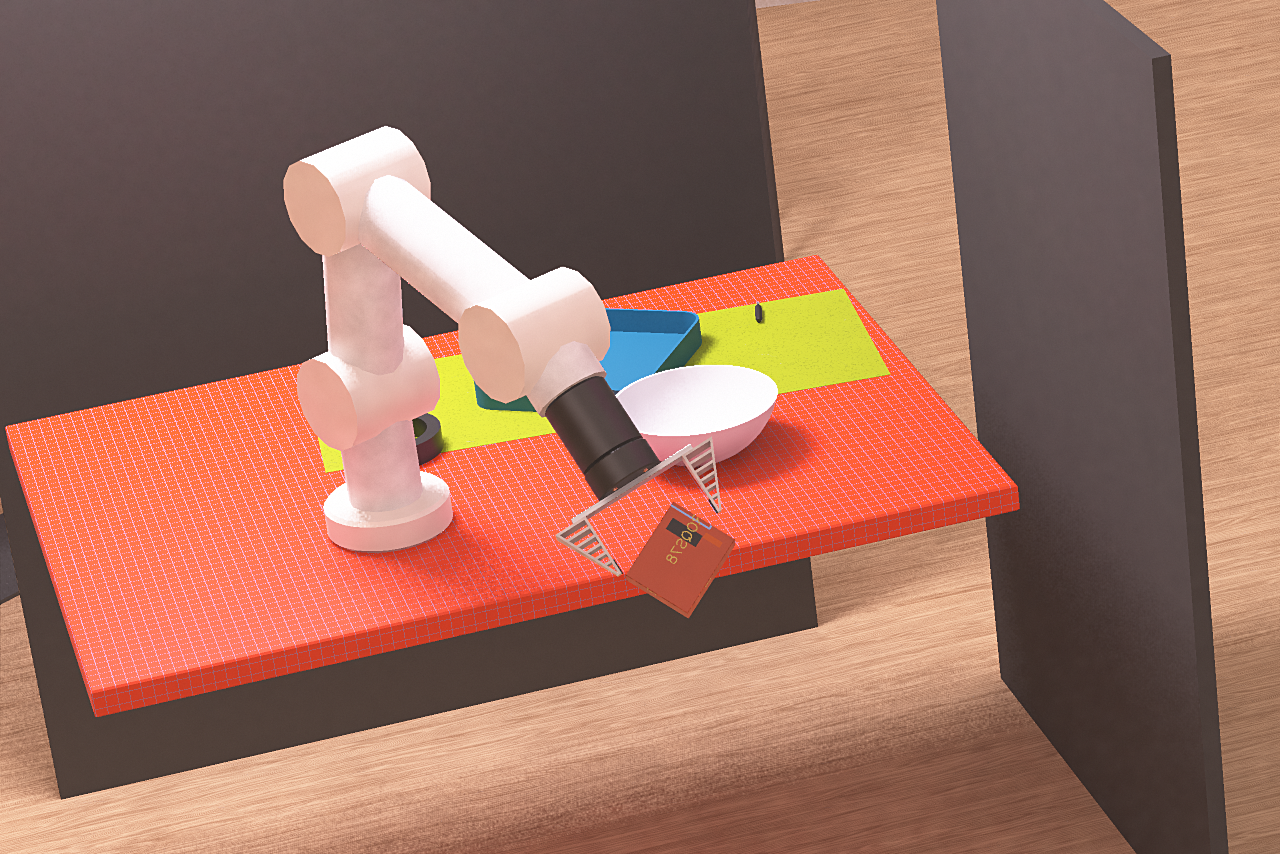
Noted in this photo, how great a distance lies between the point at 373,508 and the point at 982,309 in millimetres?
927

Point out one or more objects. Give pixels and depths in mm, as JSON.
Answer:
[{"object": "box", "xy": [680, 559], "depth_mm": 4049}]

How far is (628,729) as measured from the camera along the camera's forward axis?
525.8 cm

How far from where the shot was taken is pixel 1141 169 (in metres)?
4.303

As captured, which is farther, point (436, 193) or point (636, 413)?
point (436, 193)

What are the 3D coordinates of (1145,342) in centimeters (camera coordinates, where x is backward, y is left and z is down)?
(-441.1, -52.0, -8.7)

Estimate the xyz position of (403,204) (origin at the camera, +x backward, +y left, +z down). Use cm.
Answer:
(-418.9, 23.1, -21.7)

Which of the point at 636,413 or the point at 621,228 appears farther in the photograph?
the point at 621,228

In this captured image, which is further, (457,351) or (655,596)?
(457,351)

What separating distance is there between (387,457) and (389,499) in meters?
0.047

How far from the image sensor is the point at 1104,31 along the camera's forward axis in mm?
4325

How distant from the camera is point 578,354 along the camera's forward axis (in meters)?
4.080

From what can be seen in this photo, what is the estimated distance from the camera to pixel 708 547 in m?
4.050

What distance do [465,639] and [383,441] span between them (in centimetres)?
100.1

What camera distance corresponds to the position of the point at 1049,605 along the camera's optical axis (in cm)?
497.8

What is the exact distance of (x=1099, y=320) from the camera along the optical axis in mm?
4550

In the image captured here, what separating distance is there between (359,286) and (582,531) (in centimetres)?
38.9

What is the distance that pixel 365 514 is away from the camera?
172.76 inches
